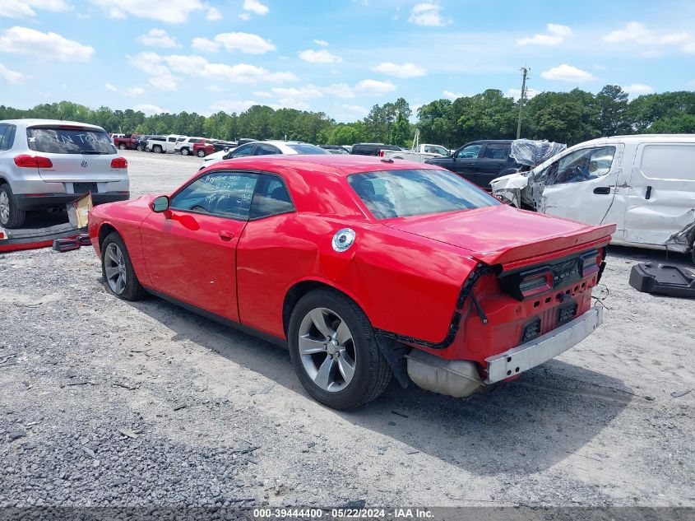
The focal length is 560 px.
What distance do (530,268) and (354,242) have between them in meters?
1.03

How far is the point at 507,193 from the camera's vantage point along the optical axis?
33.6 feet

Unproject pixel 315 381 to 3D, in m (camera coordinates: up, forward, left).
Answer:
(-0.80, 3.68, 0.21)

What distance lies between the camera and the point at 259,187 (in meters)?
4.22

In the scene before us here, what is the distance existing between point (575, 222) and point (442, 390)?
1.67 metres

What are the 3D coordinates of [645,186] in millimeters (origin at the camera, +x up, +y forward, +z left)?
(1060, 7957, -4263)

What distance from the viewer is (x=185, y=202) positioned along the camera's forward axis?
4.86 m

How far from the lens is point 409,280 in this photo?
3.06m

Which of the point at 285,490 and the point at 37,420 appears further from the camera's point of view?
the point at 37,420

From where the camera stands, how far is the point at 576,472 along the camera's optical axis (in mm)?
2994

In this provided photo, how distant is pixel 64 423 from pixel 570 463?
298 centimetres

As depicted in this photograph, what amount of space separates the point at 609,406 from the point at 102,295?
4928 mm

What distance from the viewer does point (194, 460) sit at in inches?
119

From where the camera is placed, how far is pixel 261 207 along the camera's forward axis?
4141 mm

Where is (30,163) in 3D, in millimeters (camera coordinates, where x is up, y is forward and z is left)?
(1476, 8453, 4816)

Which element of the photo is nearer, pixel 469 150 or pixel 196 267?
pixel 196 267

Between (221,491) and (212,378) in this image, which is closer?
(221,491)

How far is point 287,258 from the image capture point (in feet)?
12.3

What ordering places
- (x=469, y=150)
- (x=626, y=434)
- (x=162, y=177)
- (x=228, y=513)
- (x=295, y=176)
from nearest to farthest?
(x=228, y=513) < (x=626, y=434) < (x=295, y=176) < (x=469, y=150) < (x=162, y=177)

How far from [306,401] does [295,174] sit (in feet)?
5.26

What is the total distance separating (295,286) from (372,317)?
72 centimetres

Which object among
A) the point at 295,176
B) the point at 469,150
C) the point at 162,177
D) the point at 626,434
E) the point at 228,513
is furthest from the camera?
the point at 162,177

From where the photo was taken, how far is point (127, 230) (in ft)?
17.6
